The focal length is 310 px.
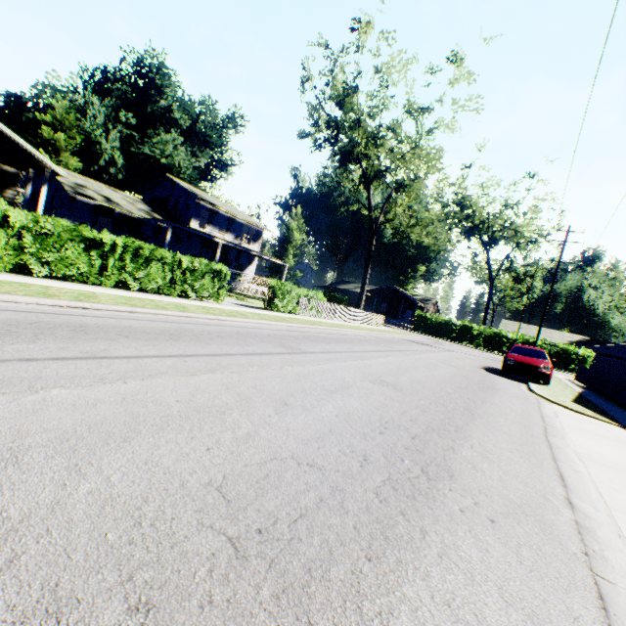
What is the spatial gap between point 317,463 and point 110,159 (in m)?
50.5

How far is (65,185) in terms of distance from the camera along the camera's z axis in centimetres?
2245

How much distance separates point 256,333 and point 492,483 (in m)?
7.19

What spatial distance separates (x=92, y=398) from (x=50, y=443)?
832mm

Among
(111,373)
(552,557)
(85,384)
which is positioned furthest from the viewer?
(111,373)

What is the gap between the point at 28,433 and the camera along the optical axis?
2266 mm

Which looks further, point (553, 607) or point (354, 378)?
point (354, 378)

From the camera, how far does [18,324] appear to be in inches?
185

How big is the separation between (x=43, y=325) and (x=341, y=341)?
9218mm

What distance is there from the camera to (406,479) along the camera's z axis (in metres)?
2.93

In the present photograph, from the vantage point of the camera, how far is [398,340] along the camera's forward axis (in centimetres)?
2039

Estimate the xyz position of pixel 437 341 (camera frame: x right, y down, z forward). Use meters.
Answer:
(12.75, 2.95, 32.00)

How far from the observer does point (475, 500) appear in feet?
9.36

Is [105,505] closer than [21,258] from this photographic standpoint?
Yes

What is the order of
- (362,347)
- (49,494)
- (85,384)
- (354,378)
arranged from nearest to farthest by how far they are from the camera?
(49,494)
(85,384)
(354,378)
(362,347)

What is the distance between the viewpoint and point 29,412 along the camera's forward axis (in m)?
2.53

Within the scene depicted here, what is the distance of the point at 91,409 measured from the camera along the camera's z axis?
9.21ft

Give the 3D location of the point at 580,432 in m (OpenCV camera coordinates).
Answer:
(5.68, 2.54, 6.64)

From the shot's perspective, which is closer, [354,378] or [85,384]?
[85,384]

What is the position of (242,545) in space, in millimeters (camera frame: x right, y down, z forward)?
(-401, 1313, 1770)

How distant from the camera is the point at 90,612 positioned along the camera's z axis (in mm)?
1269

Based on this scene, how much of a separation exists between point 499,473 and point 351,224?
76.8 m

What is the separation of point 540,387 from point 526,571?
520 inches
